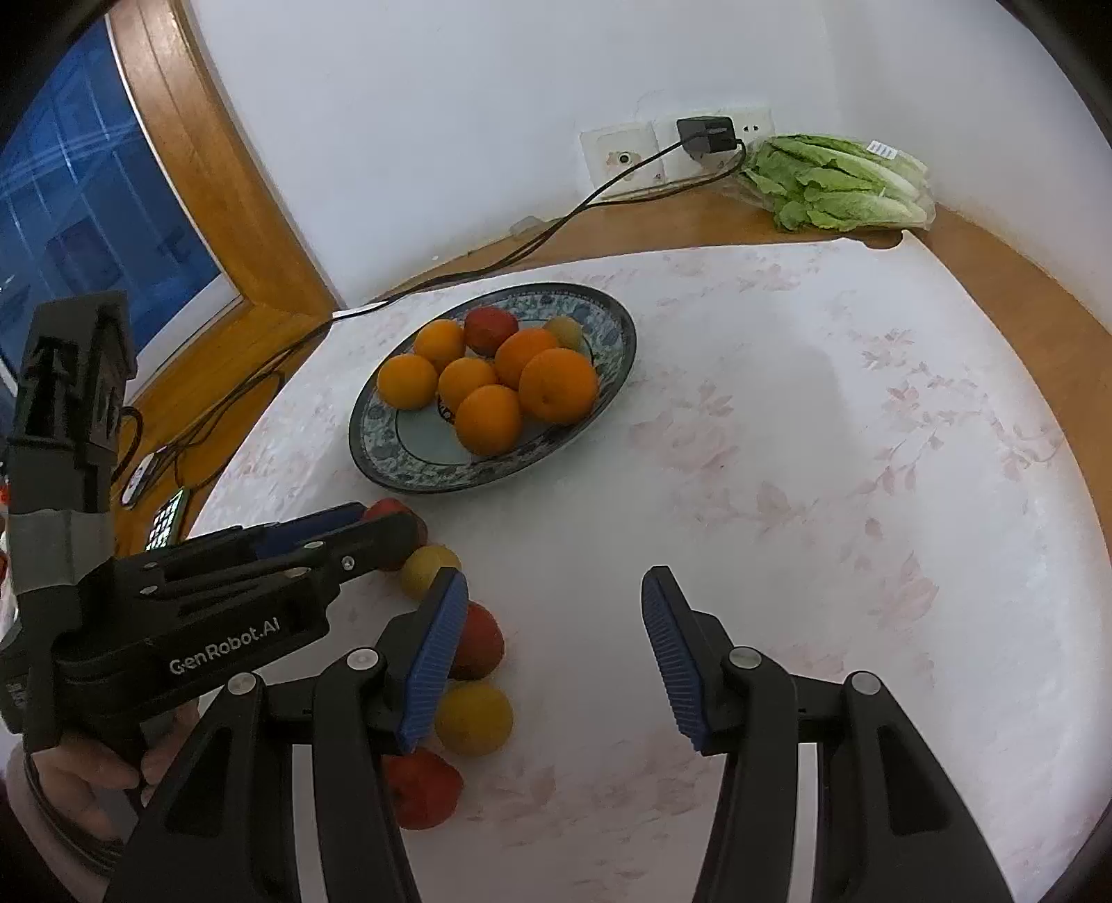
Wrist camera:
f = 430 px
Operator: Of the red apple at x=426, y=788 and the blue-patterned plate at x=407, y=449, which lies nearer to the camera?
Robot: the red apple
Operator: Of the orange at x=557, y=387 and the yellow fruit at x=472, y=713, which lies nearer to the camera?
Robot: the yellow fruit
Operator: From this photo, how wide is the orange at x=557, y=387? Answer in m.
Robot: about 0.034 meters
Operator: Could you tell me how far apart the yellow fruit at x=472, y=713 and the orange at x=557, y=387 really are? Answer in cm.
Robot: about 13.0 centimeters
